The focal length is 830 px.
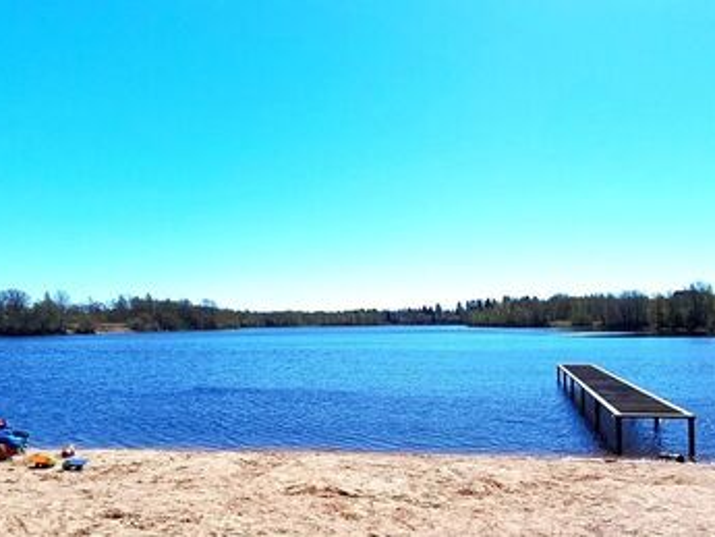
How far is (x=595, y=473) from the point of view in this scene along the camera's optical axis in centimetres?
1597

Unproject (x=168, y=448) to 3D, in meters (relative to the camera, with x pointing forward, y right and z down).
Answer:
(23.54, -5.17, 5.00)

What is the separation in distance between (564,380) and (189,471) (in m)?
31.2

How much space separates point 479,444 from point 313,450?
4.76m

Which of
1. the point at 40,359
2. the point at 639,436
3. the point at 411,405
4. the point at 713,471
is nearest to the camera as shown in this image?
the point at 713,471

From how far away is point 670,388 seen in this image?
129 ft

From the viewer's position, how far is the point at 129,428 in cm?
2870

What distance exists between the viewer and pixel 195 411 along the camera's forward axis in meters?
33.3

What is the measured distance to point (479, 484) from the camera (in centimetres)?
1457

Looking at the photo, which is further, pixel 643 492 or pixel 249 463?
pixel 249 463

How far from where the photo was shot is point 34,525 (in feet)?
37.8

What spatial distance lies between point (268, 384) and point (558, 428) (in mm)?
22495

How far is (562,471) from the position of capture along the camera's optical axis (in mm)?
16263

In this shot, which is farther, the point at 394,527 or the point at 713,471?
the point at 713,471

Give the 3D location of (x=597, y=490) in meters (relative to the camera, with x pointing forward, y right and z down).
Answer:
(13.98, 4.16, 3.85)

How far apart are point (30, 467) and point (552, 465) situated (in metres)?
10.5

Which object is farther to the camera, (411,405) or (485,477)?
(411,405)

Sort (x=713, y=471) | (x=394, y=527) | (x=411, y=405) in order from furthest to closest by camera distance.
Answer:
1. (x=411, y=405)
2. (x=713, y=471)
3. (x=394, y=527)

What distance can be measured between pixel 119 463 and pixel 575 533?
10267 millimetres

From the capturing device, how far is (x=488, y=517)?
11.9m

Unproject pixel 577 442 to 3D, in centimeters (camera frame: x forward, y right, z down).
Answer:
(2435, 661, 525)

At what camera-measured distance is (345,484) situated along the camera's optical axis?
47.7 ft

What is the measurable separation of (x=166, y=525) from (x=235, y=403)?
994 inches
